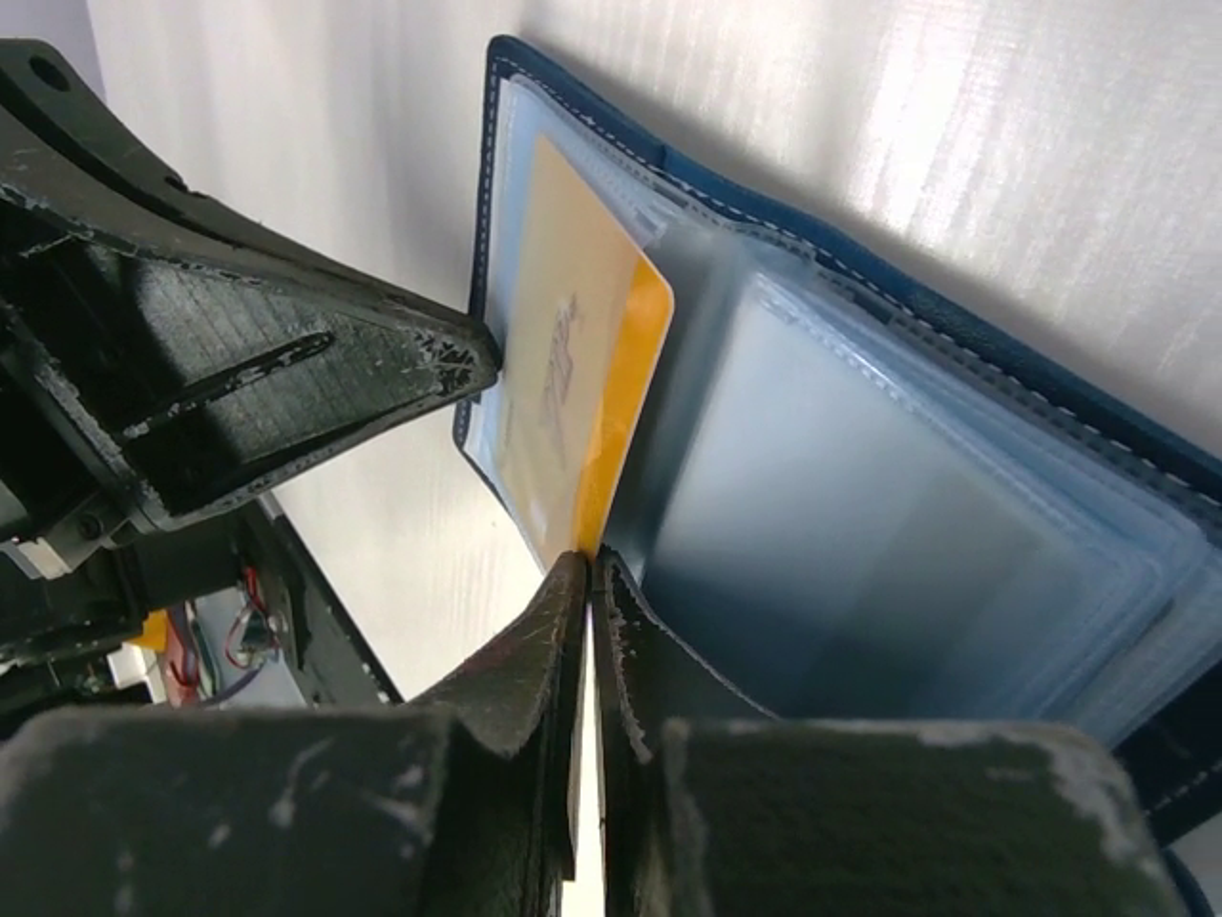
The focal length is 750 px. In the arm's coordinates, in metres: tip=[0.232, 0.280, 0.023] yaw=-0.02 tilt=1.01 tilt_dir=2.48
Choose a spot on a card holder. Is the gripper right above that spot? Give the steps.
Card holder: pixel (1089, 631)
Where the gripper would land: (606, 561)
Gap right in the image ≈ 0.085 m
Gap up in the image ≈ 0.025 m (measured parallel to the ground, though from here the point appears below the landing spot)
Image right, in the arm's axes = (cos(yaw), sin(yaw)) = (cos(-0.02), sin(-0.02)) = (1.000, -0.020)
Image up, in the arm's axes = (-sin(yaw), cos(yaw)) = (0.020, 1.000)
Move = gap right × image right + gap up × image up = 0.085 × (1.000, -0.020) + 0.025 × (0.020, 1.000) = (0.086, 0.023) m
New position = tip + move = (0.232, 0.280) + (0.086, 0.023) = (0.318, 0.303) m
Distance to move = √(0.086² + 0.023²) = 0.089 m
Lined up (within 0.02 m)? 0.089 ≥ 0.02, so no
